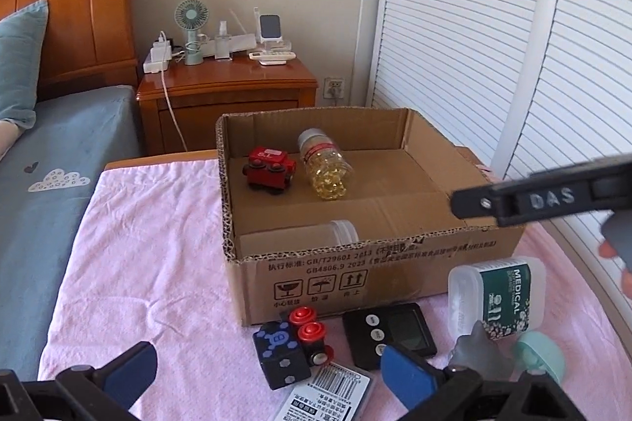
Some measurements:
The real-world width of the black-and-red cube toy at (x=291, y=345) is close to 4.7 centimeters.
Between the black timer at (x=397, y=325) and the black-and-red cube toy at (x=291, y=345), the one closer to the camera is the black-and-red cube toy.
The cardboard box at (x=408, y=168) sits 43.2 centimeters from the camera.
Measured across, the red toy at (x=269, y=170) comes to 5.0 centimeters.
